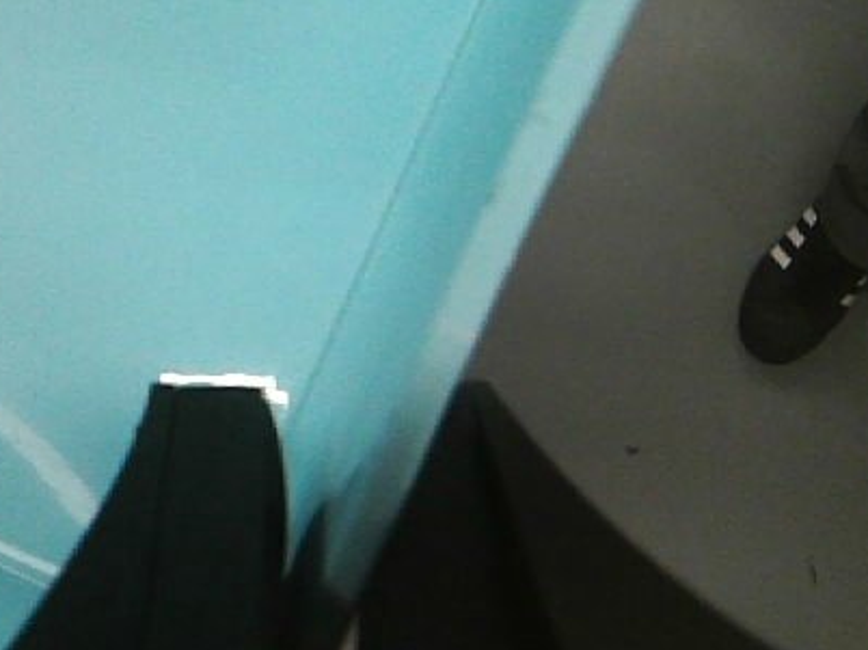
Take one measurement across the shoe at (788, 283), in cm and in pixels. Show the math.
Physical size: about 10.2 cm
Opposite edges: (762, 260), (834, 325)
Size in the image = sqrt((834 - 762)^2 + (325 - 260)^2) = 97 px
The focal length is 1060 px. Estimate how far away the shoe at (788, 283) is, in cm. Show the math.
Depth = focal length * physical size / size in the image = 1060 * 10.2 / 97 = 111.5 cm
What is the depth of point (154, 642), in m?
0.07
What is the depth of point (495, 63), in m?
0.15
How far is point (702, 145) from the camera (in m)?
1.26
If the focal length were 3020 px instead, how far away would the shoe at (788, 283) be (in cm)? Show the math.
Depth = focal length * physical size / size in the image = 3020 * 10.2 / 97 = 317.6 cm
